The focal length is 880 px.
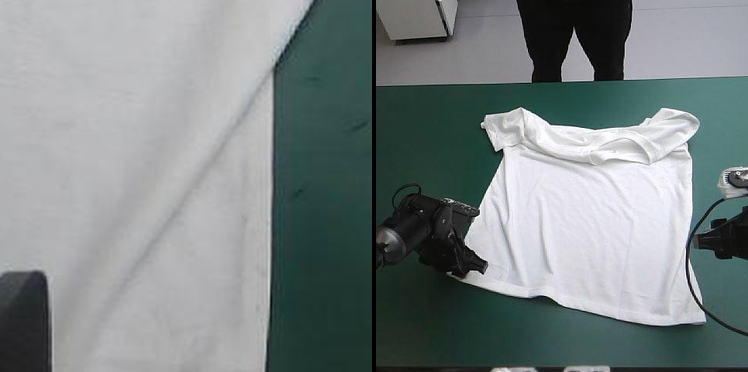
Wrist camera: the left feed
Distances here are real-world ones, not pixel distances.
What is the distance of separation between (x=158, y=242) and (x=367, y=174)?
77 millimetres

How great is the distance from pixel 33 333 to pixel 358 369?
21.1cm

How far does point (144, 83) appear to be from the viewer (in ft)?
1.025

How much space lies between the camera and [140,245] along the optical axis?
12.33 inches

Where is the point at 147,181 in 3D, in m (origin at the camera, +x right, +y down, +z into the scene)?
(-0.014, -0.002, 0.313)

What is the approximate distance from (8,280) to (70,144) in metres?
0.202

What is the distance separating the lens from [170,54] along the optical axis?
1.023ft

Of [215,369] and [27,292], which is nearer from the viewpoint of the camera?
[27,292]

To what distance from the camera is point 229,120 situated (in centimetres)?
31.1

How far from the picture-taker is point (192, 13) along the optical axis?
1.024 feet

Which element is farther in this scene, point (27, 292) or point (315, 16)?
point (315, 16)

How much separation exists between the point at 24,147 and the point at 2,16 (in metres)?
0.048

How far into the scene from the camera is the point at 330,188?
308 mm

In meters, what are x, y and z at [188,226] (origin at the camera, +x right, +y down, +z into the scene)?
(0.001, 0.014, 0.311)

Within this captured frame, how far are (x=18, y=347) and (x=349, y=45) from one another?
0.226 m

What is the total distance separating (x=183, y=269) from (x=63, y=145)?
0.061 metres

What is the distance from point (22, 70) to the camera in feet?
1.038

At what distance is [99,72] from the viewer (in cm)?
31.4

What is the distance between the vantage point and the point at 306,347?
30.7 centimetres

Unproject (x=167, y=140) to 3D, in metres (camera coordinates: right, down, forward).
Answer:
(-0.007, -0.016, 0.312)
